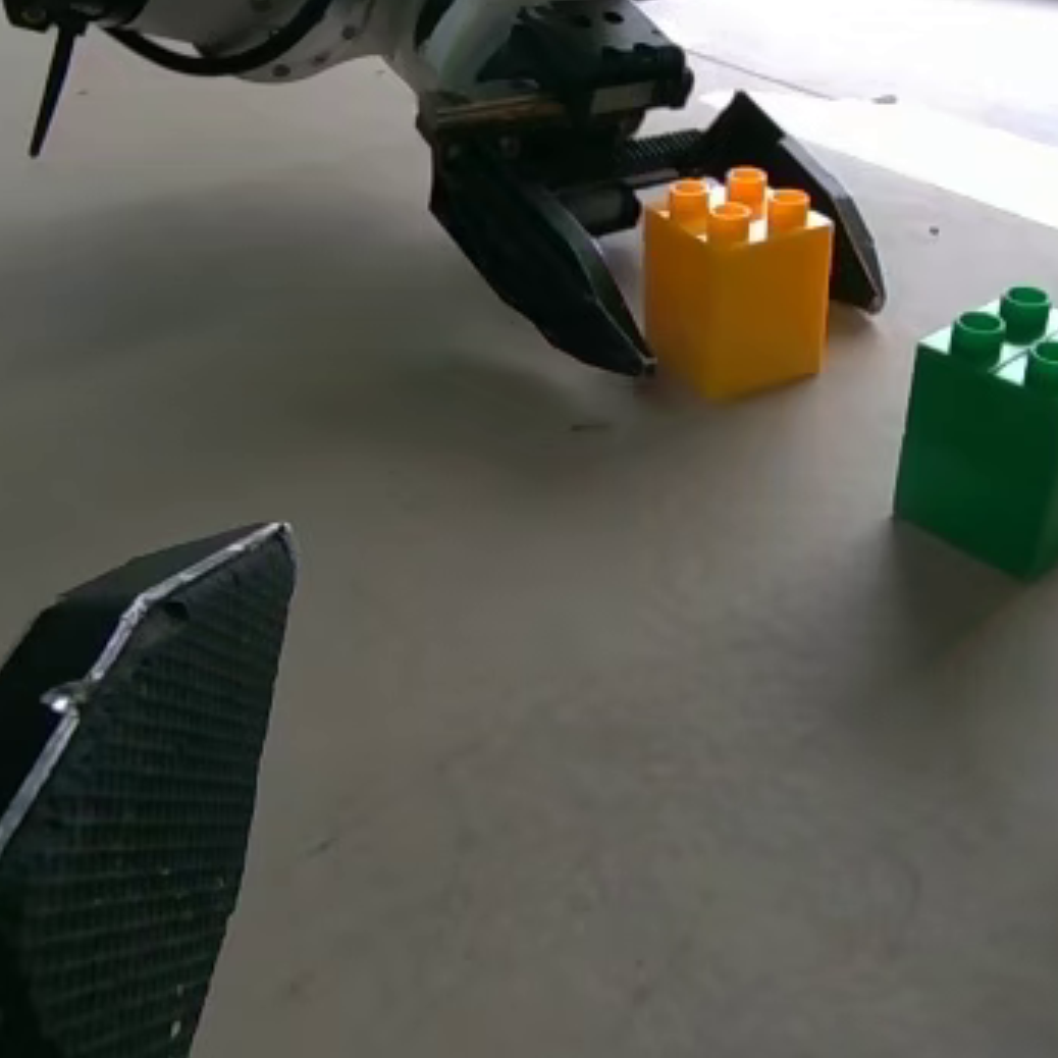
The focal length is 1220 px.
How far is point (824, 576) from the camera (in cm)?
22.0
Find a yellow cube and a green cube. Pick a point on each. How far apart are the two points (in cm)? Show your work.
Yellow cube: at (738, 255), depth ≈ 26.5 cm
Green cube: at (1032, 392), depth ≈ 21.1 cm
Offset across the image ≈ 5.5 cm
Depth offset = 26.5 - 21.1 = 5.4 cm
Distance = √(offset across the image² + depth offset²) = √(5.5² + 5.4²) = 7.7 cm
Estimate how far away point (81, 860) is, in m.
0.07
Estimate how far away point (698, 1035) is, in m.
0.14
